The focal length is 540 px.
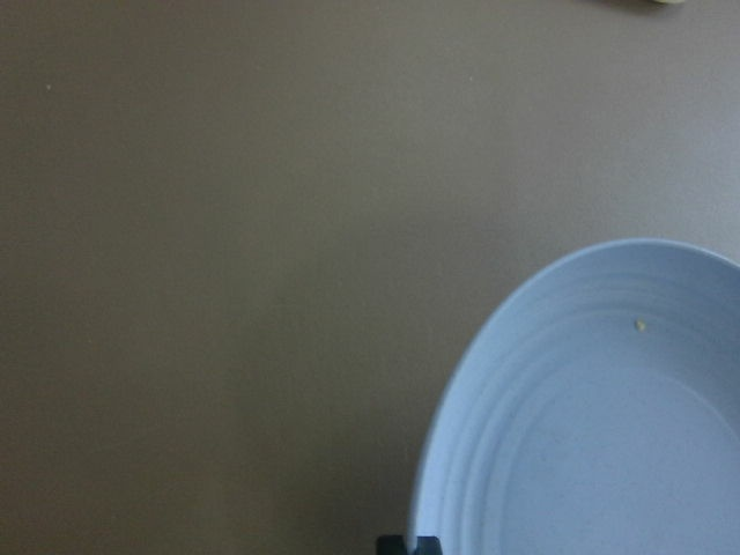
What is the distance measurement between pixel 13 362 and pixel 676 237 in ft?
1.110

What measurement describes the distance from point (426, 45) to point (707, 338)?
20.3 cm

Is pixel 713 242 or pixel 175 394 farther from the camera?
pixel 713 242

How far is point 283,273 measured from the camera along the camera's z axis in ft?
0.803

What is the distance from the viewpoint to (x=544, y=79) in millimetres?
315

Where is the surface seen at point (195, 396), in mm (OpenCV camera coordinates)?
(-72, 48, 222)

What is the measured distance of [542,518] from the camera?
194 mm

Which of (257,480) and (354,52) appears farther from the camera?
(354,52)

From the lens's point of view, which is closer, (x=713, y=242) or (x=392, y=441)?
(x=392, y=441)

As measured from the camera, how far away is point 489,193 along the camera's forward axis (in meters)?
0.285

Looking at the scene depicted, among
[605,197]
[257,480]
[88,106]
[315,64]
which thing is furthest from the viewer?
[605,197]

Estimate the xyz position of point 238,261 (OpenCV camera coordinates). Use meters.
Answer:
(-0.059, -0.008, 0.241)

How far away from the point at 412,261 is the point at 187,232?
0.105m

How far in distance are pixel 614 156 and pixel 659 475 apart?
0.186 m

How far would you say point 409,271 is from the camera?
0.856 ft

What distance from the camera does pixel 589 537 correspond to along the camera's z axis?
0.197m

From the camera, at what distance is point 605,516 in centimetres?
19.9

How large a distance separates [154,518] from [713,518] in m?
0.218

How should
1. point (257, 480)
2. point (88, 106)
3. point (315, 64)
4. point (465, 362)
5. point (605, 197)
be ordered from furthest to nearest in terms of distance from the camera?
point (605, 197)
point (315, 64)
point (88, 106)
point (257, 480)
point (465, 362)

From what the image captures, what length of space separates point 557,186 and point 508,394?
15.1 cm

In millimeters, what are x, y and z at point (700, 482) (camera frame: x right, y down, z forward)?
(130, 80, 211)

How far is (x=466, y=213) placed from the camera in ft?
0.913

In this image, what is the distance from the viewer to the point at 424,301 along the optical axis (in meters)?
0.258
